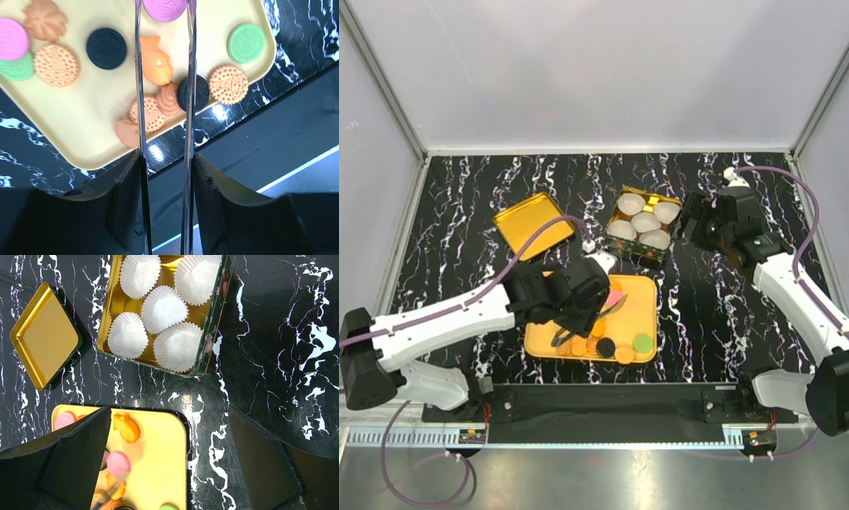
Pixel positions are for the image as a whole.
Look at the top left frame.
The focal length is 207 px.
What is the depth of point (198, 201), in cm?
12.5
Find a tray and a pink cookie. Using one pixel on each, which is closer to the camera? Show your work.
Tray: pixel (101, 119), depth ≈ 27.5 cm
Pink cookie: pixel (165, 10), depth ≈ 20.0 cm
Compare the depths: 20.0 < 27.5
Closer: pink cookie
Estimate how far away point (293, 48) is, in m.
0.264
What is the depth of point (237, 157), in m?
0.315
